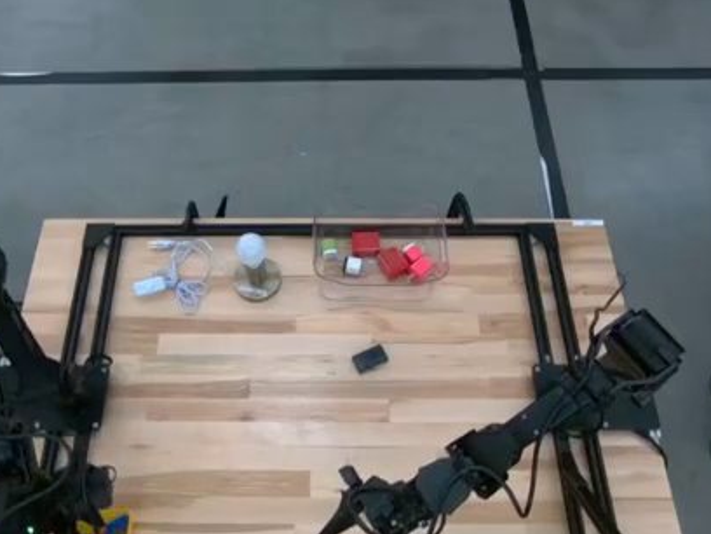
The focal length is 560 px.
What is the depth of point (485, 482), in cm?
72.3
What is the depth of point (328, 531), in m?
0.75
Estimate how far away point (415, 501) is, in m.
0.71
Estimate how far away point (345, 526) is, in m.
0.76
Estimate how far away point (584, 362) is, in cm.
65.2
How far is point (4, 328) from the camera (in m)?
0.81
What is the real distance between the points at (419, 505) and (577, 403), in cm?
23.2
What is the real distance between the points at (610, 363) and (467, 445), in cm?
22.6
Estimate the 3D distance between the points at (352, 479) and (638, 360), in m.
0.39
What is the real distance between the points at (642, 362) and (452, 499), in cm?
27.9
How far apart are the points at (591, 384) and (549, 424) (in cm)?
7.2
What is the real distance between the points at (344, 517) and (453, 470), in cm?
18.0
